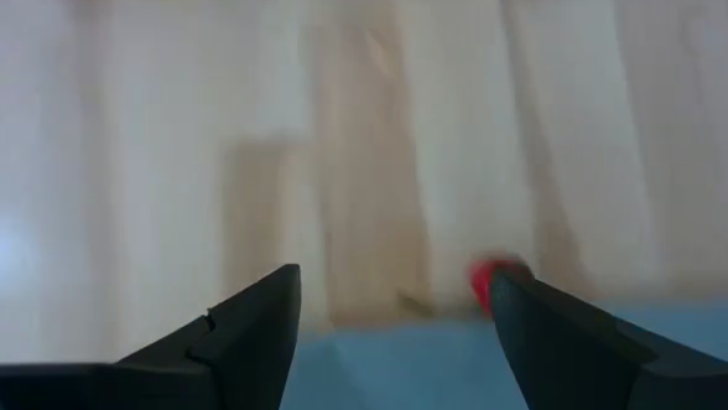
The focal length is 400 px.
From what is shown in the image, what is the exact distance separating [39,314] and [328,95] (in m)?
0.163

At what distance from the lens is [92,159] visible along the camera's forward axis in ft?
0.599

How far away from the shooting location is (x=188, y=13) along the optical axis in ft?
0.612

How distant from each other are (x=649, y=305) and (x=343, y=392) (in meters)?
0.128

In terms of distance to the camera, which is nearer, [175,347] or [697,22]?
[175,347]

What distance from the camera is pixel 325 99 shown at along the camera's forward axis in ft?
0.583

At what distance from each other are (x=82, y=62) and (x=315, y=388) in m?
0.184

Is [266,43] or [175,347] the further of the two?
[266,43]

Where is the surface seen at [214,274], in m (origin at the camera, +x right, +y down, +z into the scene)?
(-0.065, 0.030, 0.173)

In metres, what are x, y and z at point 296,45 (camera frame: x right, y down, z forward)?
(-0.030, -0.072, 0.181)

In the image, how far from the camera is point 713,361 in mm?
60

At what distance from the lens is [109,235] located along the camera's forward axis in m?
0.178

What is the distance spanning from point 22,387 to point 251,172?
147 millimetres

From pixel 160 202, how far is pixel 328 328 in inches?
3.69

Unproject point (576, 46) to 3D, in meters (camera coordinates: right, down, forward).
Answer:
(0.091, -0.068, 0.172)

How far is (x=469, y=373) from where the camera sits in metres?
0.160

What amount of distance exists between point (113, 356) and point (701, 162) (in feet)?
0.859

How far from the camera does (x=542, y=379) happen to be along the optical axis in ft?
0.266

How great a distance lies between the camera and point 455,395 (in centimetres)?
16.0

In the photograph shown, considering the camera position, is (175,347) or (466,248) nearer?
(175,347)

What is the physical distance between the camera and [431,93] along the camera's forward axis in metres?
0.175
